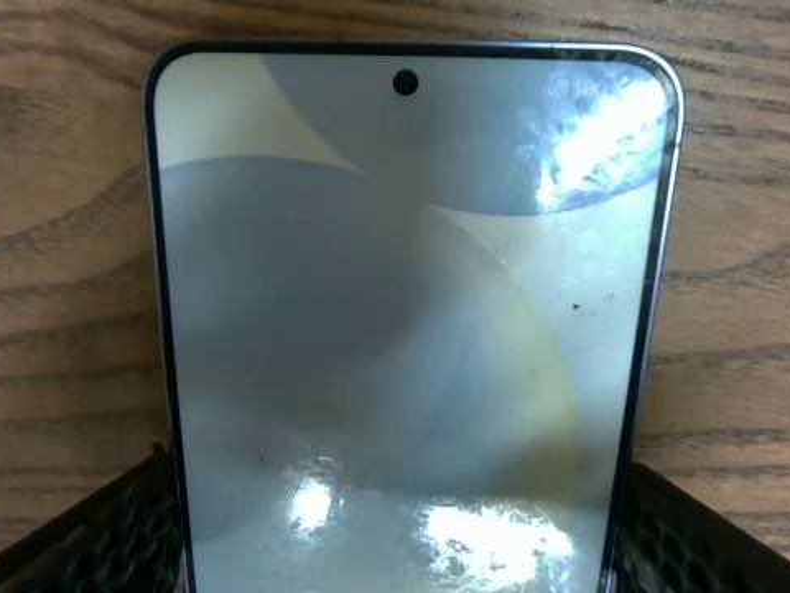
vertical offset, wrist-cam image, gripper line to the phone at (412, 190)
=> Up: 2 in
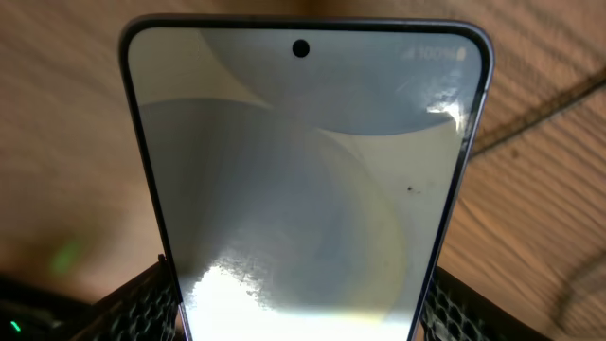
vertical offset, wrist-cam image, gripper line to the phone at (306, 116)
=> Up: 2 in
